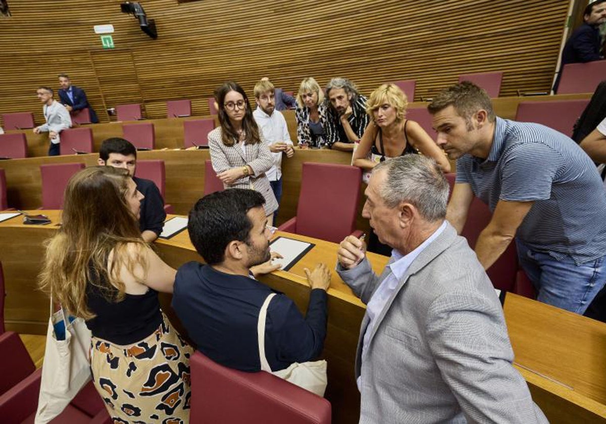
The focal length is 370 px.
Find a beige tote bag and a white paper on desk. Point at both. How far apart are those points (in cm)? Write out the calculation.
Beige tote bag: at (296, 369), depth ≈ 111.0 cm
White paper on desk: at (289, 251), depth ≈ 164.2 cm
Difference across the image ≈ 30.2 cm
Depth difference = 164.2 − 111.0 = 53.2 cm
Straight-line distance = √(difference across the image² + depth difference²) = √(30.2² + 53.2²) = 61.2 cm
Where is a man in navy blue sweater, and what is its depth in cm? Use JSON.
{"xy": [237, 288], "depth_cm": 100.8}
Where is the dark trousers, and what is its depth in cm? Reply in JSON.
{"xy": [278, 195], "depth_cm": 264.9}
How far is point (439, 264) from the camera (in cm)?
85.2
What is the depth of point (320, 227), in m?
2.224
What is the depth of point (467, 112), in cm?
119.4
